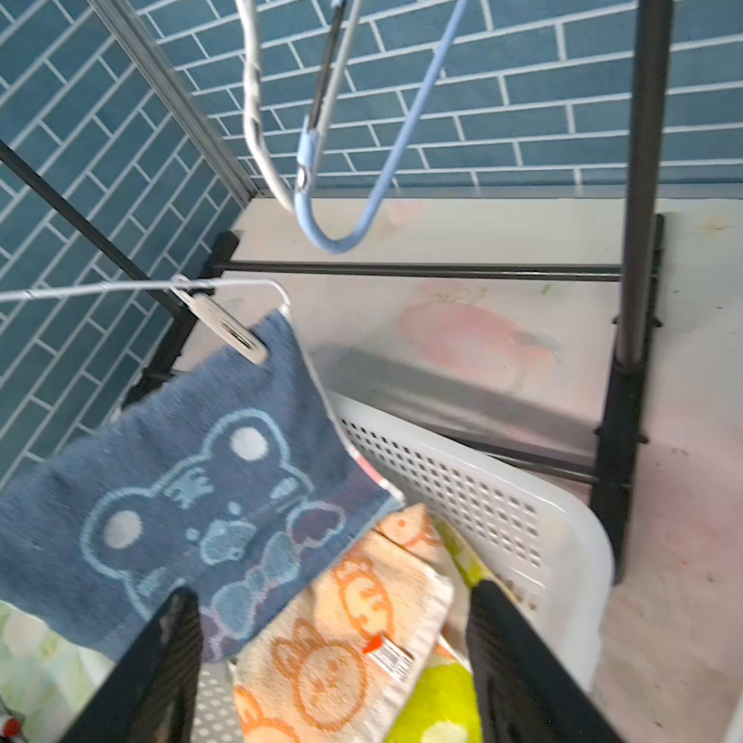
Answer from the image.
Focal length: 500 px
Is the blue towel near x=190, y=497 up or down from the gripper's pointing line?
Down.
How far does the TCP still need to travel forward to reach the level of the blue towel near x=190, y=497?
194 millimetres.
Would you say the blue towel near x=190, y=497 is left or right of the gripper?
Left.
